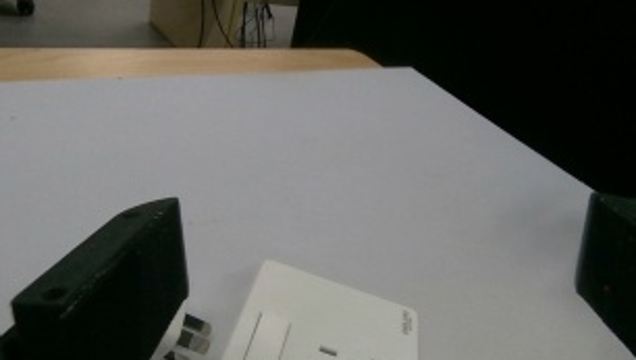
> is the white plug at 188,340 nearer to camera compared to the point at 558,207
yes
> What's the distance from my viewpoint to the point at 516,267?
Looking through the camera, the point at 516,267 is about 32.3 cm away.
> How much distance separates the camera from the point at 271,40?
The z-distance from the camera to the point at 271,40 is 177.0 cm.
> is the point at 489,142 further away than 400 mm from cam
yes
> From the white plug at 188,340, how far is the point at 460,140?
The estimated distance from the point at 460,140 to the white plug at 188,340 is 37.3 cm.
